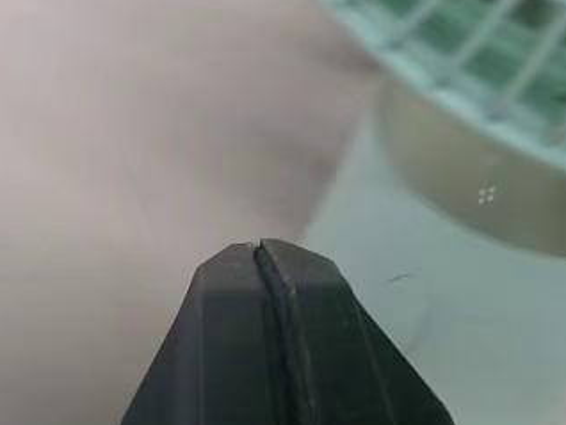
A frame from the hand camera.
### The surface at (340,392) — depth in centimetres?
6.4

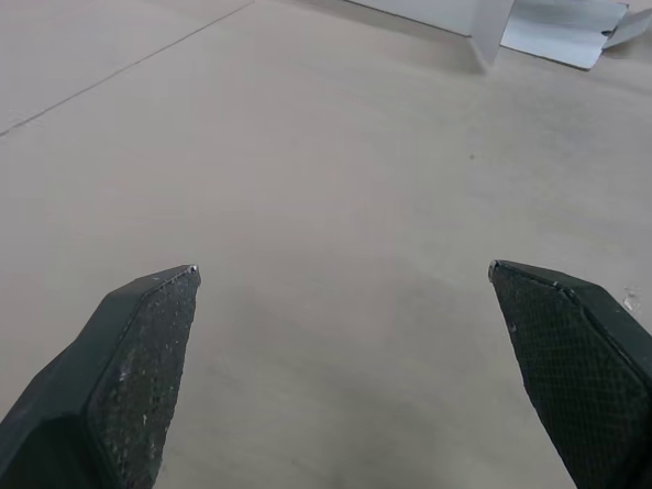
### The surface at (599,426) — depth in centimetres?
6.5

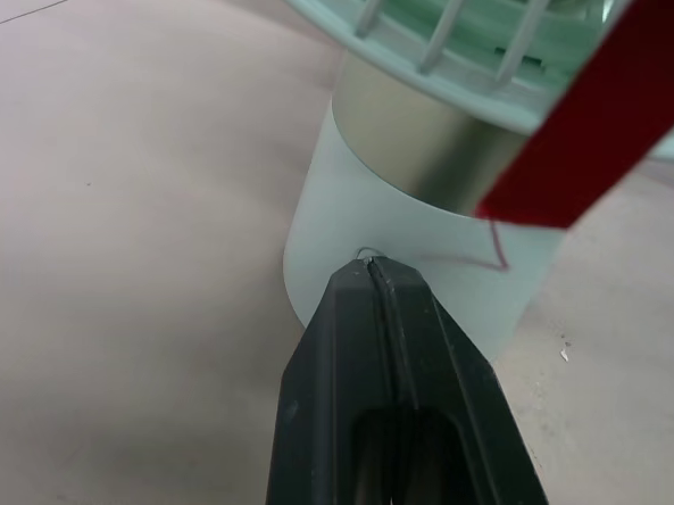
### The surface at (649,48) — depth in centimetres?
6.3

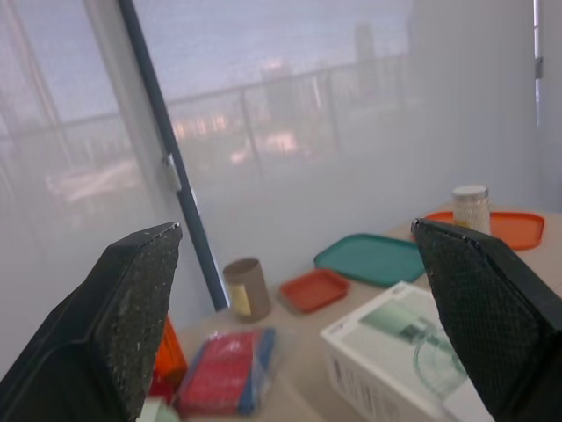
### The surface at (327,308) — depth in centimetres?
65.2

